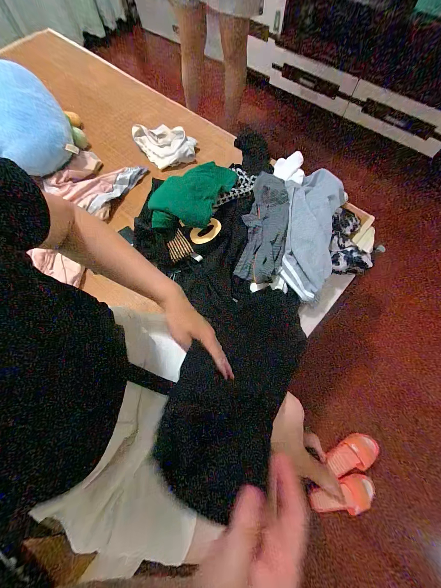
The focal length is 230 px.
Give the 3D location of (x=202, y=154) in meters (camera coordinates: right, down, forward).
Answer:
(-0.065, -0.517, 0.832)

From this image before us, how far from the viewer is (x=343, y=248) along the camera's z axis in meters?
0.580

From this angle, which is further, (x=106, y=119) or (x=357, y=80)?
(x=357, y=80)

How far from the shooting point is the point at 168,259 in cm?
61.1

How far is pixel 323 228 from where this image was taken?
0.578m

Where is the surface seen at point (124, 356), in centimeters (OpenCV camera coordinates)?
(-16.2, 10.6, 38.2)

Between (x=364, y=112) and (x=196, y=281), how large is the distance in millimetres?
1515

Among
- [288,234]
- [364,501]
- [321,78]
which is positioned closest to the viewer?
[288,234]

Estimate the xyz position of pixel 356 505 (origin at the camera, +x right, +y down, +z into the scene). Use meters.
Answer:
(0.445, 0.695, 0.739)

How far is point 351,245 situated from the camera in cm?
58.4

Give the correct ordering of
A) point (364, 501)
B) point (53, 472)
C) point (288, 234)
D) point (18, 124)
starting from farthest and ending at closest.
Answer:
1. point (364, 501)
2. point (18, 124)
3. point (288, 234)
4. point (53, 472)

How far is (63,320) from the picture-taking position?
0.339 meters

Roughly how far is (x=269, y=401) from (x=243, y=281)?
27.8 centimetres

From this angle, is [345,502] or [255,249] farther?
[345,502]

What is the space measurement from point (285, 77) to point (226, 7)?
0.741m

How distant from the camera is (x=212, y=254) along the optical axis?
60.7 centimetres

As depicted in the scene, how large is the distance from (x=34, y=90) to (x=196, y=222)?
0.683 metres

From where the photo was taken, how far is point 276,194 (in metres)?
0.621

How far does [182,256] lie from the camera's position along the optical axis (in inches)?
23.93

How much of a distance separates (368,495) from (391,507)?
0.207 ft

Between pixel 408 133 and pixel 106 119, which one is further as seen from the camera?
pixel 408 133

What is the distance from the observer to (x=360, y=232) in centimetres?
68.8

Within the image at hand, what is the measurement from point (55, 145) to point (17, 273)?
2.118 feet
